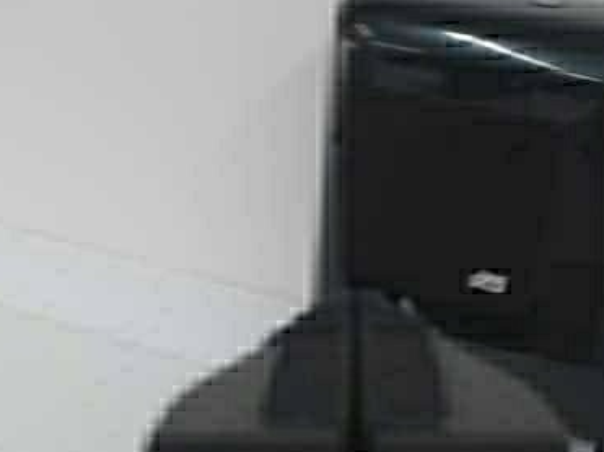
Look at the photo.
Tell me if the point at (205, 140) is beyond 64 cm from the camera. yes
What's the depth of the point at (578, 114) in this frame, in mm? 698
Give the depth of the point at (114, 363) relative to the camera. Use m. 1.088
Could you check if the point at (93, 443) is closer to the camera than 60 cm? no
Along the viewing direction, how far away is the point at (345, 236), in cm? 79.4
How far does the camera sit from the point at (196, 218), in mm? 1051
